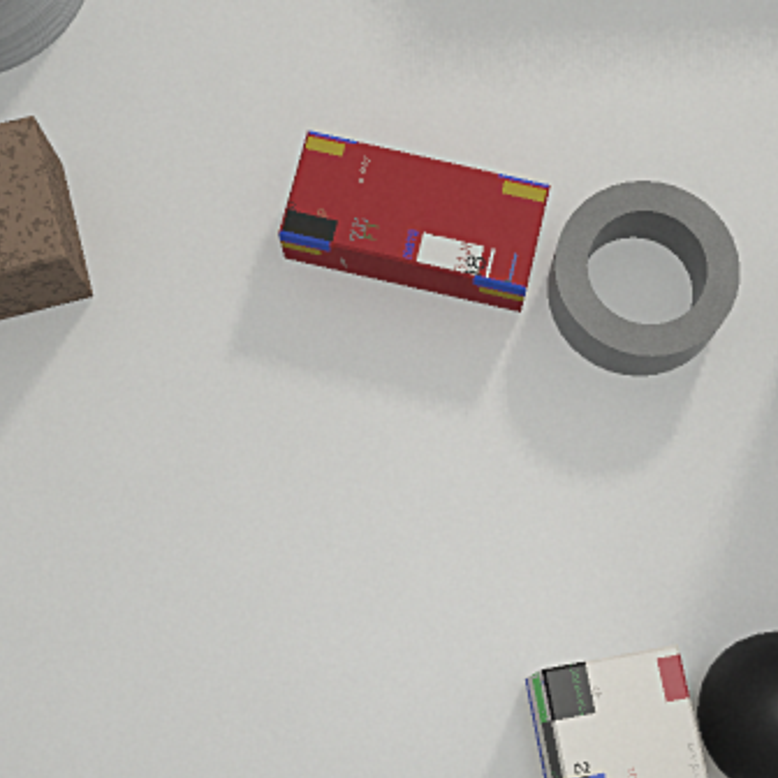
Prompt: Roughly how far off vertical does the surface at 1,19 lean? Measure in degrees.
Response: ~4°

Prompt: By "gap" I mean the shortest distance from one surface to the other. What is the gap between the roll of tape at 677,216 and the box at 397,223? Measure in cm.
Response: ~0.5 centimetres

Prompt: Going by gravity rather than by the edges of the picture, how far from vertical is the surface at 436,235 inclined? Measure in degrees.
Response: ~90°

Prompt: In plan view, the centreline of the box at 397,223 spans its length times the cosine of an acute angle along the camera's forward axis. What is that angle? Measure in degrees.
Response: ~73°

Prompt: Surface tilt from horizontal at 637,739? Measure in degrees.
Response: ~0°

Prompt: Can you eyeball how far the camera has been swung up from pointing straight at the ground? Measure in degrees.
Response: ~16°

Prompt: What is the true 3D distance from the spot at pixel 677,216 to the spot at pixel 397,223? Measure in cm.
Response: ~7.5 centimetres

